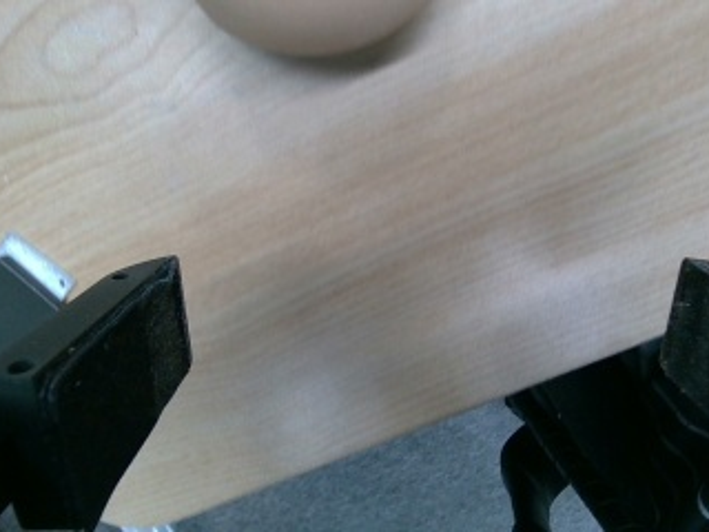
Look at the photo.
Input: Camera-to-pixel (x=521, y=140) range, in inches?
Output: 4.4
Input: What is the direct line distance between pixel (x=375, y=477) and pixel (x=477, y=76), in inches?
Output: 28.4
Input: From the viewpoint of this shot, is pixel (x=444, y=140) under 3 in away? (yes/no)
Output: No
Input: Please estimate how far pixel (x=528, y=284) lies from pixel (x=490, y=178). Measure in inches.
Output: 1.2
